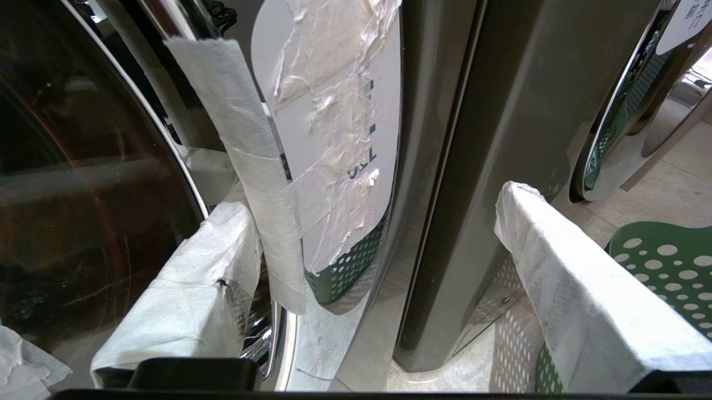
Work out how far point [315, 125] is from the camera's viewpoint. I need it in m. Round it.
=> 0.09 metres.
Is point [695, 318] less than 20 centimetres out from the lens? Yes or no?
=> No.
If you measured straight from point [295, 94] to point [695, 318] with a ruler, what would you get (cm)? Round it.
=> 65 centimetres.
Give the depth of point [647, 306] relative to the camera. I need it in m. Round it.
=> 0.07 metres.
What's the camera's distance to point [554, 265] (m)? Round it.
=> 0.08 metres.
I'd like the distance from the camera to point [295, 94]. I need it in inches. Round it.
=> 3 inches.
